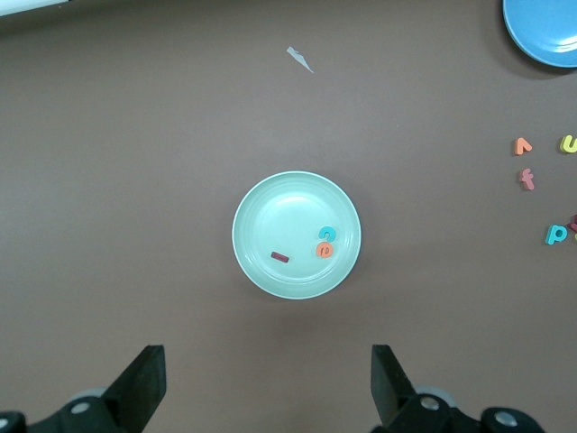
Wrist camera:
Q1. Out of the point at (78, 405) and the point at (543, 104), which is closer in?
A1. The point at (78, 405)

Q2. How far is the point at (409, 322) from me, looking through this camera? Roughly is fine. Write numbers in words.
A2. Fifty-six centimetres

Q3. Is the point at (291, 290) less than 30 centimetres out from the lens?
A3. Nope

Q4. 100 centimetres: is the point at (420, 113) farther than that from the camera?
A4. Nope

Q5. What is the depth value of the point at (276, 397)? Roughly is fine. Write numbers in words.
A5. Fifty-eight centimetres

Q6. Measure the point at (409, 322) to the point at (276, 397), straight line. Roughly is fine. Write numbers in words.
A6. Twenty-five centimetres

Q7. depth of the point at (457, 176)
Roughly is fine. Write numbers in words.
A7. Fifty-four centimetres

